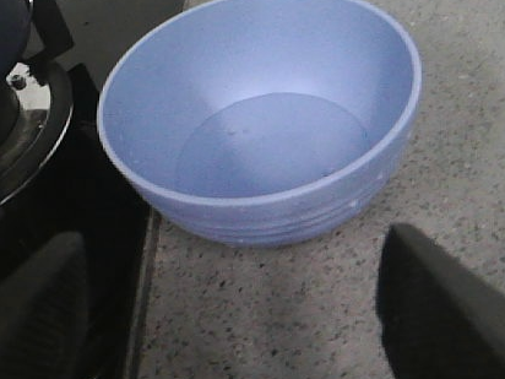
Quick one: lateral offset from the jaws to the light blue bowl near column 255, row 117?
right 13 millimetres
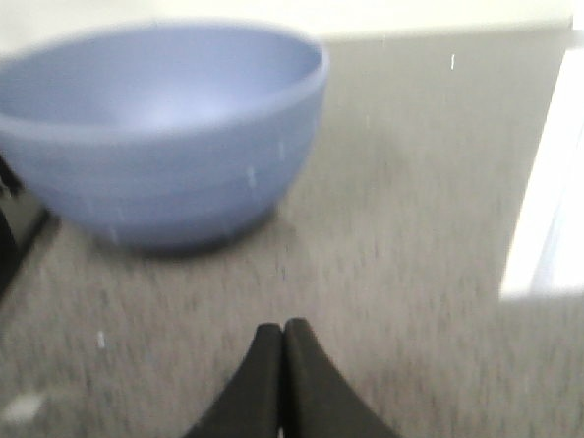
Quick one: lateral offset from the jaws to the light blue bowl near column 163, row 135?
left 40 millimetres
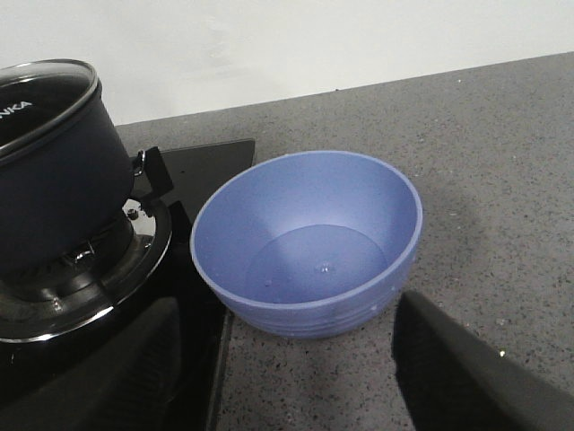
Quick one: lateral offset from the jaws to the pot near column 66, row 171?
left 141 millimetres
